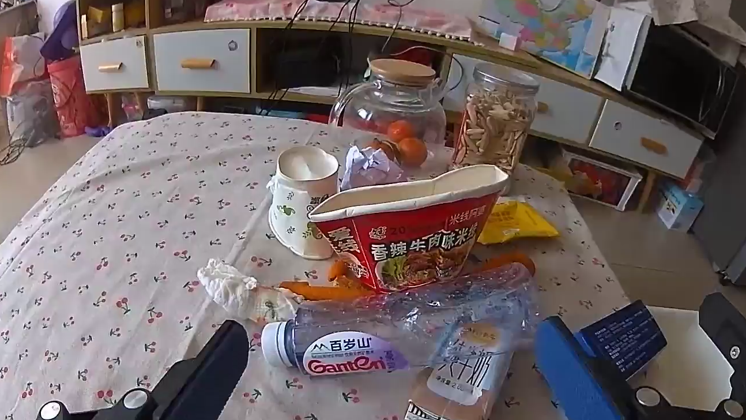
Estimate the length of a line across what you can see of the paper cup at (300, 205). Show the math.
Real span ≈ 9.8 cm
Edge pixels: (297, 254), (305, 146)
Span in the image = √((305 - 297)² + (254 - 146)²) = 108 px
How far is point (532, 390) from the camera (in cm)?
23.7
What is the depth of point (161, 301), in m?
0.24
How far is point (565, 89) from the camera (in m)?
0.87
